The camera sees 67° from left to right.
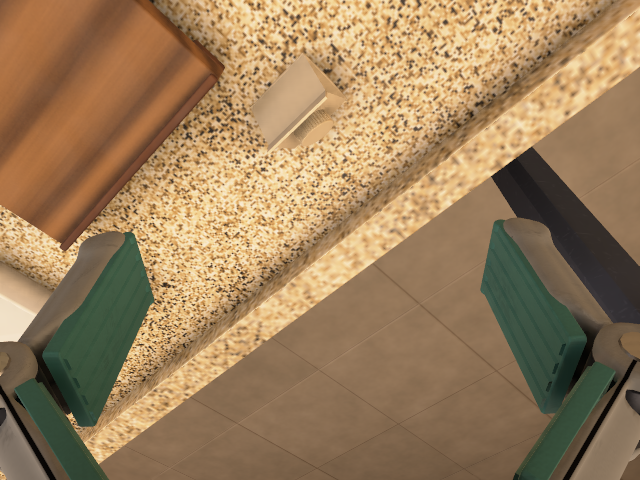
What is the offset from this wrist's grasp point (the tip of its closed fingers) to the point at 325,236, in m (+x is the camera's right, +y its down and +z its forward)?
(0.007, -0.009, 0.331)

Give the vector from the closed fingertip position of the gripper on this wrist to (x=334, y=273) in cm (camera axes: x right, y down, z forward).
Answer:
(1.5, 2.7, 32.2)

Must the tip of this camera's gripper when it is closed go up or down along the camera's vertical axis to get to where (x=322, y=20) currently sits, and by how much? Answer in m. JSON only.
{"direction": "up", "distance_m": 0.170}

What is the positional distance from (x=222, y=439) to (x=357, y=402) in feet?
2.231

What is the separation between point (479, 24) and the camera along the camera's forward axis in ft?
1.182

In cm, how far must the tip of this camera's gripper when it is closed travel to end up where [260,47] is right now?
28.3

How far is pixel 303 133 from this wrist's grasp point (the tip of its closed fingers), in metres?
0.251

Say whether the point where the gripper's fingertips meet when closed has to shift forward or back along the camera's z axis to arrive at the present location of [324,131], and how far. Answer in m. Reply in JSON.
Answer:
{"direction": "forward", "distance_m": 0.249}

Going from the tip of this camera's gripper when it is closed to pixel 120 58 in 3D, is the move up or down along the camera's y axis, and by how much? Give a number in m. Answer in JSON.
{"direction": "up", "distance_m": 0.136}

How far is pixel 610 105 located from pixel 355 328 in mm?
1104

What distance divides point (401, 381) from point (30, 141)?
1.859 m

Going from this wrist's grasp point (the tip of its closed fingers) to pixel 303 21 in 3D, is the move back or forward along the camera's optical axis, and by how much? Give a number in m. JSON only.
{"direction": "forward", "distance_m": 0.223}

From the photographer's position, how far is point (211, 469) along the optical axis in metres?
2.395

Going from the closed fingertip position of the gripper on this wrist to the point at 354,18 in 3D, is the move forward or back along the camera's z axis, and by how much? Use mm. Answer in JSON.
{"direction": "forward", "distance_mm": 222}

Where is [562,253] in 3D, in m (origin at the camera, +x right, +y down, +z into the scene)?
(0.372, 0.021, 0.735)

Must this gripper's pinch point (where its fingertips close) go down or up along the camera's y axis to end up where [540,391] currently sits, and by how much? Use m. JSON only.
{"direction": "down", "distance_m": 0.028}

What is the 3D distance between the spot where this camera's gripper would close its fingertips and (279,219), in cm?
32.5

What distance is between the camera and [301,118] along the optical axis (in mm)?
350

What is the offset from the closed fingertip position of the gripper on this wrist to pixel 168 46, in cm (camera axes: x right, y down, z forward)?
(-10.6, -14.2, 20.2)

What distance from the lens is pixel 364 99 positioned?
0.393 m
